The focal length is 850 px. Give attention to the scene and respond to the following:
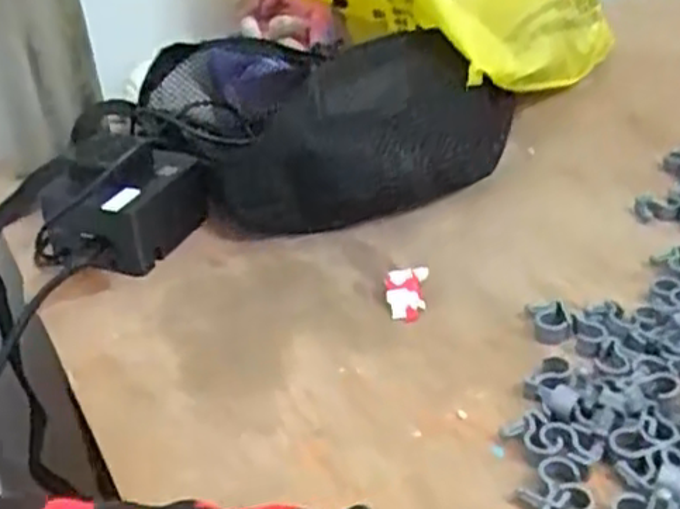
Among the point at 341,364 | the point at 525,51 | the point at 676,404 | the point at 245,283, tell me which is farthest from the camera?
the point at 525,51

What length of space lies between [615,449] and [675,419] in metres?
0.033

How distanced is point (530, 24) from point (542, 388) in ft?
1.221

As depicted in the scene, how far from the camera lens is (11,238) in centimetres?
53.0

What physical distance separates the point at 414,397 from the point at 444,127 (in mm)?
246

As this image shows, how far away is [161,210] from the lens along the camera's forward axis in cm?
50.5

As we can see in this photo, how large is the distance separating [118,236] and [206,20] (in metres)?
0.494

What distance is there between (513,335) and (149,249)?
21.9cm

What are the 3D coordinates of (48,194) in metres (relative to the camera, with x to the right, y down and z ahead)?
(-0.181, -0.037, 0.520)

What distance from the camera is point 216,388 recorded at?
416mm

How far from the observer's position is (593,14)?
0.727 meters

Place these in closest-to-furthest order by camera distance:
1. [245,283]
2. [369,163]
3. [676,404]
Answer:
[676,404] → [245,283] → [369,163]

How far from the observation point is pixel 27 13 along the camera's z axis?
19.03 inches

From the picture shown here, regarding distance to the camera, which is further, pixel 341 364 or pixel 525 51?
pixel 525 51

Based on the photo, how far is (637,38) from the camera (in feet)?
2.198

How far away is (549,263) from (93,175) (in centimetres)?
26.6

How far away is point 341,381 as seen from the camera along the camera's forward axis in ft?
1.336

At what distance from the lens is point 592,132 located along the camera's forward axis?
0.686m

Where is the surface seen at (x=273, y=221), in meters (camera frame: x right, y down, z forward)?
(-0.043, -0.021, 0.544)

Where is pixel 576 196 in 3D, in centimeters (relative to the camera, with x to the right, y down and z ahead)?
(15.0, -3.7, 54.5)

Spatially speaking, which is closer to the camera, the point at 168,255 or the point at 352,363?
the point at 352,363

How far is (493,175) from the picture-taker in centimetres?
57.4

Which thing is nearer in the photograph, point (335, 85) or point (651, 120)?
point (335, 85)
